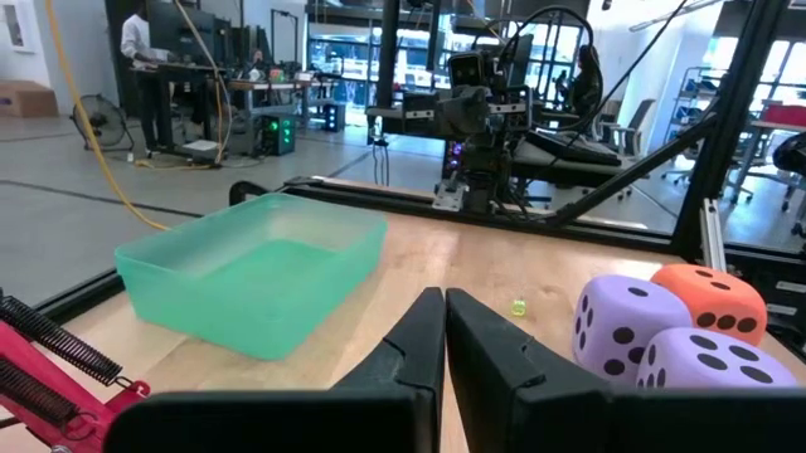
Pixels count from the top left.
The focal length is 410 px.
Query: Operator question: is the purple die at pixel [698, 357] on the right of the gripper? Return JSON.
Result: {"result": true}
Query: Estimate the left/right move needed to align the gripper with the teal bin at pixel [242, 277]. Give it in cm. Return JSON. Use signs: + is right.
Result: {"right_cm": -20.5}
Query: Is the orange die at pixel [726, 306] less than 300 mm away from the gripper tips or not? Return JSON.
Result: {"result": false}
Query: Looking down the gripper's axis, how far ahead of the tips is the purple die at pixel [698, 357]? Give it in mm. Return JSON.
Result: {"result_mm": 136}
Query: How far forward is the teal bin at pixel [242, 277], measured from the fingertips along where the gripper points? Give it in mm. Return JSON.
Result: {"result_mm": 335}
